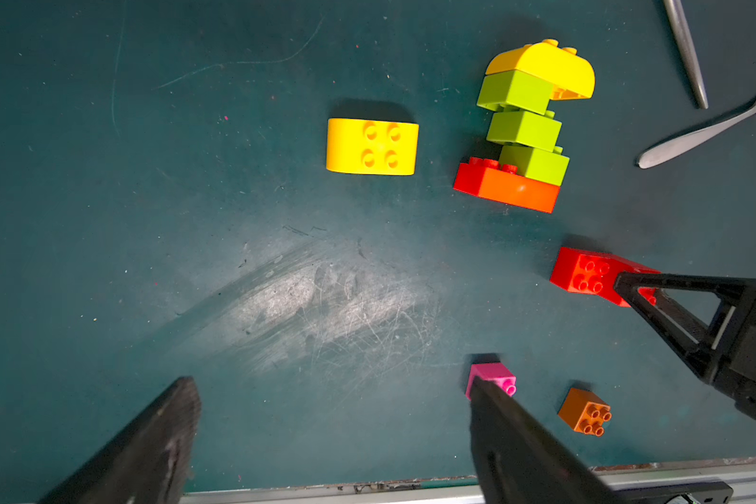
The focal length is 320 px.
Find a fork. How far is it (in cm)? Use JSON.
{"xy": [654, 155], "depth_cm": 27.8}
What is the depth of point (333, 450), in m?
0.279
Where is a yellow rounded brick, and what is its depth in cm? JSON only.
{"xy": [368, 147], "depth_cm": 20.5}
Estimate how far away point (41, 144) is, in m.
0.184
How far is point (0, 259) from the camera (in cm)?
19.3
